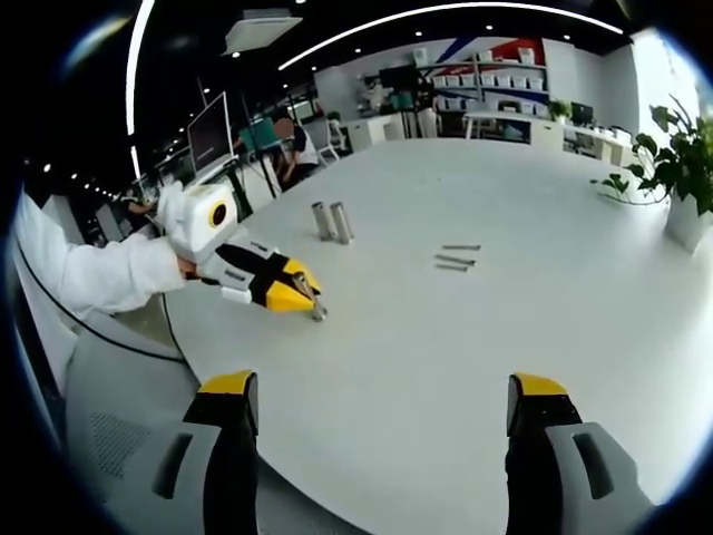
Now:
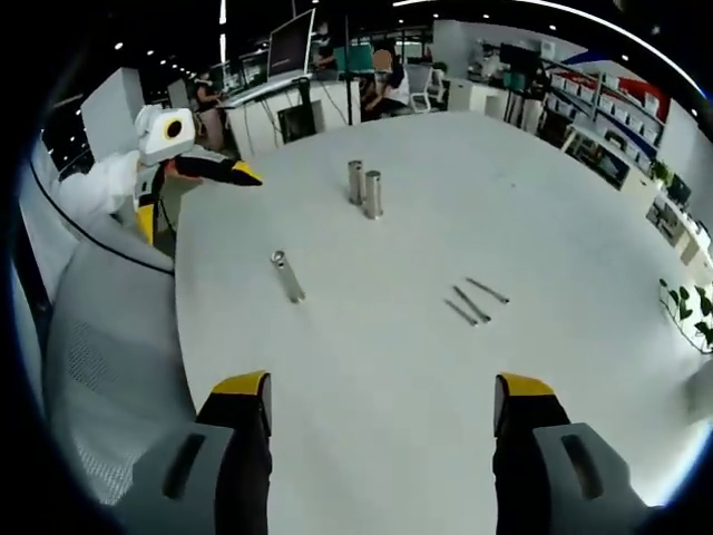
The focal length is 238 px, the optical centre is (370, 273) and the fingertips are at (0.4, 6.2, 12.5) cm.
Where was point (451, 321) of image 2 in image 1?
[445, 276]
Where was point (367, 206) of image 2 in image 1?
[339, 236]
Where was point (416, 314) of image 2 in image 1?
[419, 283]
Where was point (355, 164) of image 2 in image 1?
[318, 205]
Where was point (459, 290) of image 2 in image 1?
[441, 256]
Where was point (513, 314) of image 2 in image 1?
[489, 254]
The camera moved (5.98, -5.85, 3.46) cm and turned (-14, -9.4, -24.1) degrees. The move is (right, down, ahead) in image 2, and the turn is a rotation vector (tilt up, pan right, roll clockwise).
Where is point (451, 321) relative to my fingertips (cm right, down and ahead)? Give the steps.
In image 1: (445, 276)
Lens distortion: small
Without the rotation = (445, 276) rotated by (14, 9.4, 24.1) degrees = (495, 259)
Shift in y = 259 - 321 = -62 px
Pixels from centre = 259 - 273 = -14 px
Depth = (focal length × move down - pixels from centre × move ahead) / shift = (238 × (-5.85) - (-14) × 3.46) / (-62) = (-1392.3 - (-48.44)) / (-62) = -1343.86 / (-62) = 21.7 cm
Right of the camera ≈ 7.7 cm
Down from the camera ≈ 4.7 cm
From the fingertips = (right, down, depth) - fingertips = (7.7, 4.7, 21.7) - (0.4, 6.2, 12.5) = (7.3, -1.5, 9.2) cm
Between the fingers? no
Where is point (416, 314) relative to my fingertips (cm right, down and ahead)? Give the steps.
In image 1: (419, 283)
Lens distortion: small
Without the rotation = (419, 283) rotated by (14, 9.4, 24.1) degrees = (465, 254)
Shift in y = 254 - 314 = -60 px
Pixels from centre = 254 - 273 = -19 px
Depth = (focal length × move down - pixels from centre × move ahead) / shift = (238 × (-5.85) - (-19) × 3.46) / (-60) = (-1392.3 - (-65.74)) / (-60) = -1326.56 / (-60) = 22.1 cm
Right of the camera = (x - centre x) × depth / focal length = (416 - 370) × 22.1 / 238 = 4.3 cm
Down from the camera = (y - centre y) × depth / focal length = (314 - 273) × 22.1 / 238 = 3.8 cm
From the fingertips = (right, down, depth) - fingertips = (4.3, 3.8, 22.1) - (0.4, 6.2, 12.5) = (3.9, -2.4, 9.6) cm
Between the fingers? no
